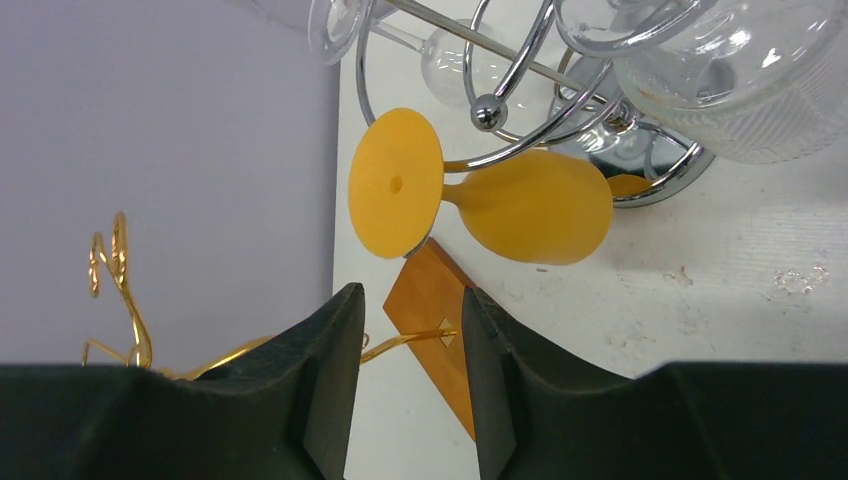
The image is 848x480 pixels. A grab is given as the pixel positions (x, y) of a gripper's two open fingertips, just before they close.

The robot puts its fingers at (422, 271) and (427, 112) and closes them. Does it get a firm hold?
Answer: Yes

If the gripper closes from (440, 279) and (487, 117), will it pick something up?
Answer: Yes

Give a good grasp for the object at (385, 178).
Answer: [[421, 270], [446, 108]]

